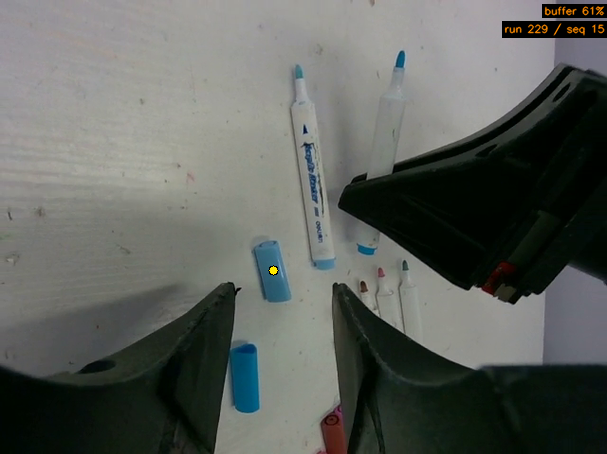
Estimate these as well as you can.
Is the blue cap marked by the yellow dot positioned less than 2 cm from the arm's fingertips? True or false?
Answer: False.
